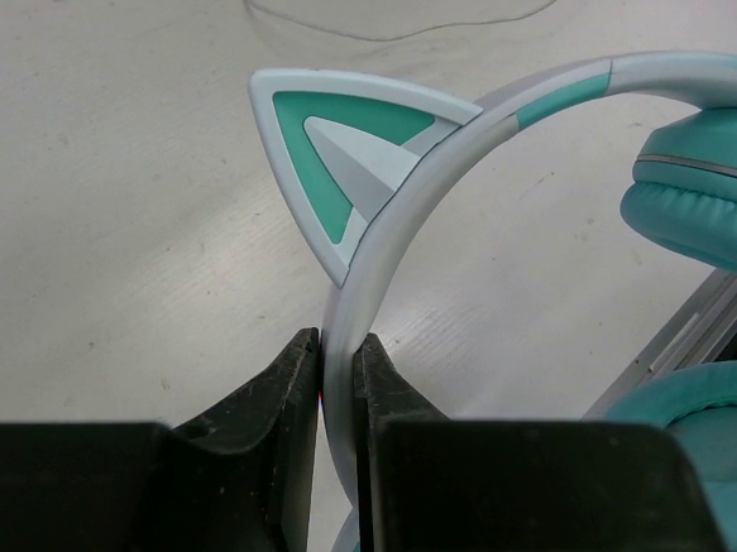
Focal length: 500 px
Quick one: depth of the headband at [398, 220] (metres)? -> 0.119
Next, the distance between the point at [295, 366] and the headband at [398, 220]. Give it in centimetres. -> 4.2
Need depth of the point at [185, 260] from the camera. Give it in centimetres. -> 29.2
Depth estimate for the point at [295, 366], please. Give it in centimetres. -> 11.2
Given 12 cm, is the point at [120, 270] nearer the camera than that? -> Nope.
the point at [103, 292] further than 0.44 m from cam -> Nope.
